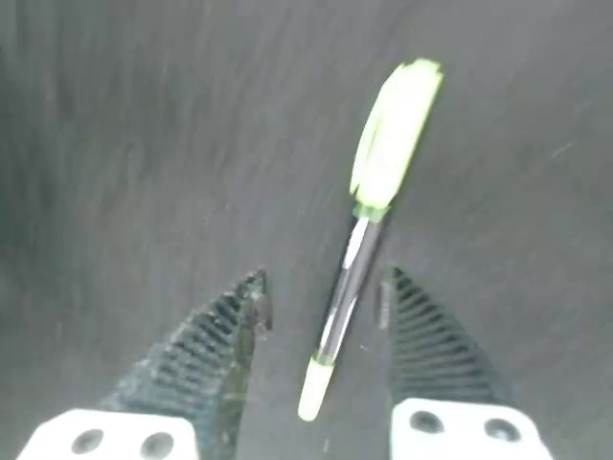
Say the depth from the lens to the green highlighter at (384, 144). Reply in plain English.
The camera is separated from the green highlighter at (384, 144) by 14.9 centimetres.
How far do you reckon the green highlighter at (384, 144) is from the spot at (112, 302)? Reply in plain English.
The Euclidean distance from the green highlighter at (384, 144) to the spot at (112, 302) measures 12.8 centimetres.
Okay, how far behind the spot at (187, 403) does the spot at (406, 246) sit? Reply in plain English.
The extra depth of the spot at (406, 246) over the spot at (187, 403) is 8.2 centimetres.
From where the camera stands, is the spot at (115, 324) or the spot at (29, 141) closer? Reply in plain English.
In the comparison between the spot at (115, 324) and the spot at (29, 141), the closer to the camera is the spot at (29, 141).
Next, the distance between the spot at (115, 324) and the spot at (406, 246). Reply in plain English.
A straight line from the spot at (115, 324) to the spot at (406, 246) would be 12.7 centimetres long.
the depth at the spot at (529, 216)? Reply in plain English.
Measured from the camera, the spot at (529, 216) is 16.0 centimetres away.
